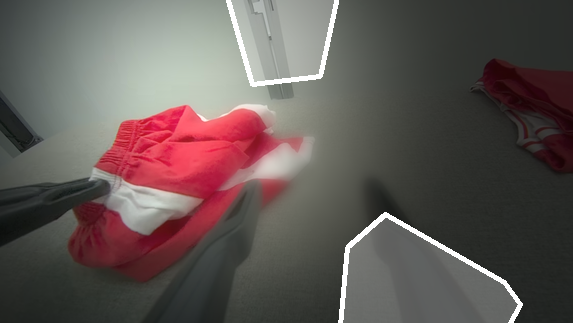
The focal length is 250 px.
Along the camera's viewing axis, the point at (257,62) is 73.1 centimeters out.
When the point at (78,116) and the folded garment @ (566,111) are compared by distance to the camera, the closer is the folded garment @ (566,111).
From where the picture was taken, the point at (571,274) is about 13.3 centimeters away.
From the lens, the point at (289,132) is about 32.0 centimeters away.
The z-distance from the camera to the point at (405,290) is 6.5 centimeters.
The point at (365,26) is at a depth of 62.1 centimeters.
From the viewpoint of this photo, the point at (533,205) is 17.2 centimeters away.
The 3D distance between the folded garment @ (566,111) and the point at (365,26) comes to 51.8 centimeters.
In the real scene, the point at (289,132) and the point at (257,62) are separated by 48.4 centimeters, point to point.
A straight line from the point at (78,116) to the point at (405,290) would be 122.4 centimeters long.
